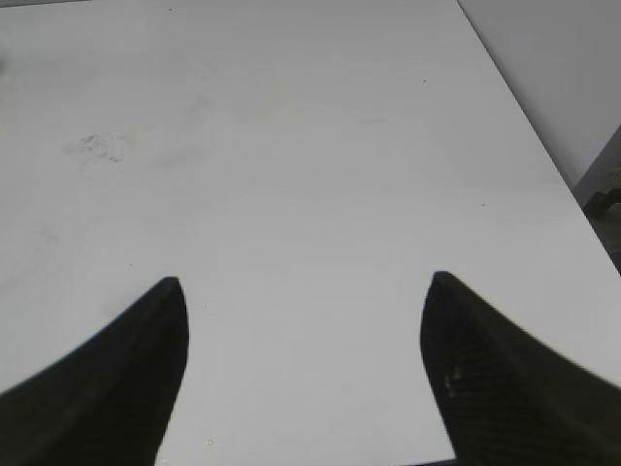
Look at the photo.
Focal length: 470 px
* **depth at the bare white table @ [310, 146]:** 460 mm
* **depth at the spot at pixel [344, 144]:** 462 mm
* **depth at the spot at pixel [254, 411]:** 316 mm
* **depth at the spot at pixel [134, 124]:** 474 mm
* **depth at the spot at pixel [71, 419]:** 63 mm
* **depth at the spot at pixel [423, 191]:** 428 mm
